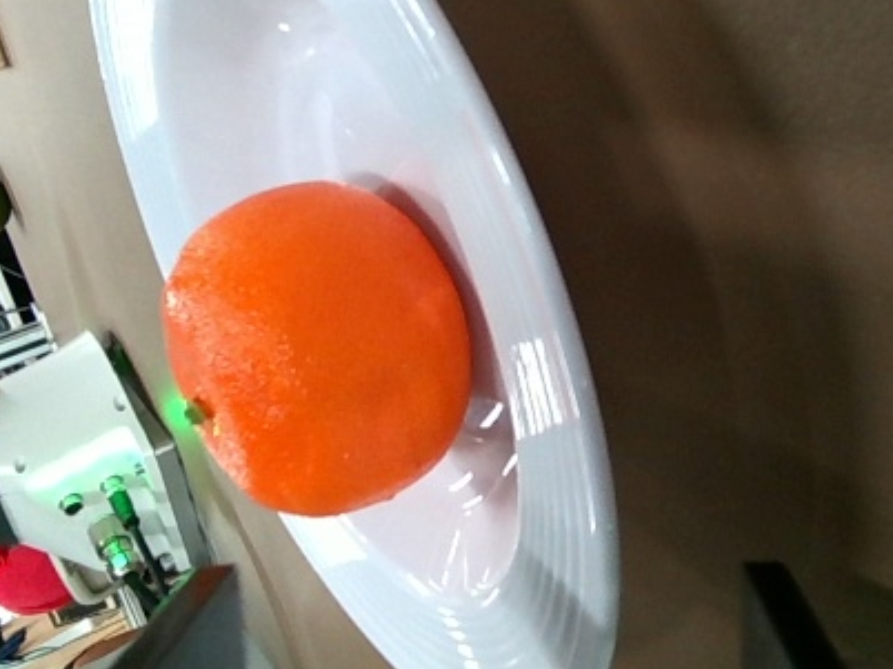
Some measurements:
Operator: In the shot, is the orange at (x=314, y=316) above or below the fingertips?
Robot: Above
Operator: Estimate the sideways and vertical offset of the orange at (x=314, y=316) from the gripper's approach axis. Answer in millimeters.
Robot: Left 36 mm, then up 48 mm
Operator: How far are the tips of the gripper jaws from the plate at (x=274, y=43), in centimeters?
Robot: Around 13 cm
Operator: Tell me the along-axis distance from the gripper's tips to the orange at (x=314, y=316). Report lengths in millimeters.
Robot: Around 12 mm
